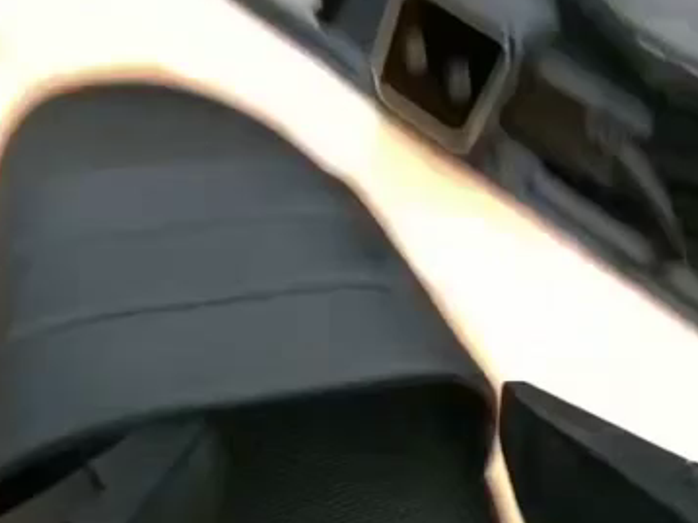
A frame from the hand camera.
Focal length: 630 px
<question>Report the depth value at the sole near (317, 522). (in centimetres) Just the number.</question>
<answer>12.4</answer>
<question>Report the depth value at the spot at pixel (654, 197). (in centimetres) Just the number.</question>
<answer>20.5</answer>
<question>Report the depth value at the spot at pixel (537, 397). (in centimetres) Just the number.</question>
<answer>9.9</answer>
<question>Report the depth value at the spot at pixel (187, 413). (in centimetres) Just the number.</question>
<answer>9.3</answer>
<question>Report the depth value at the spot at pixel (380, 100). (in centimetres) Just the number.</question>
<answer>22.7</answer>
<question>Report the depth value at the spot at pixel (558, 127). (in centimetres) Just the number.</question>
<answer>20.3</answer>
